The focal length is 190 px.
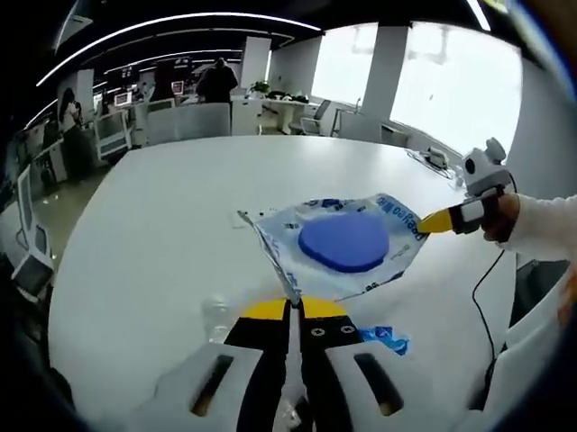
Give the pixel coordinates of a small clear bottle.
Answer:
[215,317]

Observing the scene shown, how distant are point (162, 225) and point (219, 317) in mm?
223

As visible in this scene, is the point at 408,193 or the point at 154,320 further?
the point at 408,193

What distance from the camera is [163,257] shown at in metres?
0.26

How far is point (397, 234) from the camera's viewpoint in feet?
0.67

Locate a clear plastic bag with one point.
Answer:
[281,238]

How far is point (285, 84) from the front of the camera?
460.1 cm

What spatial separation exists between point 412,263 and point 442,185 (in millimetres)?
773

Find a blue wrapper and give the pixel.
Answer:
(384,338)

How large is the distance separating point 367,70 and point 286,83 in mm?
2942

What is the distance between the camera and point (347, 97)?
296.6 cm

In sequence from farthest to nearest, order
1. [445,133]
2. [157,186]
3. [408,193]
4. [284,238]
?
[445,133], [408,193], [157,186], [284,238]

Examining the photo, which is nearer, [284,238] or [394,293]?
[284,238]

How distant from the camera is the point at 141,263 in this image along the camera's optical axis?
0.24 metres

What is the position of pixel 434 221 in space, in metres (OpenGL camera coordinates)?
(0.167, -0.009, -0.183)

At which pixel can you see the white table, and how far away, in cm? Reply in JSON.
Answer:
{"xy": [153, 234], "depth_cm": 28.9}

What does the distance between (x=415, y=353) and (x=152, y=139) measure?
1.13m

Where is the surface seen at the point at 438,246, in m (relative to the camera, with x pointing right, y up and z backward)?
(0.382, -0.085, -0.393)

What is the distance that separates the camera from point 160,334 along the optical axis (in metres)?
0.16

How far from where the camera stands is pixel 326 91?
11.085 feet

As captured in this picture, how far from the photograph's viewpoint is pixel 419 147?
77.83 inches
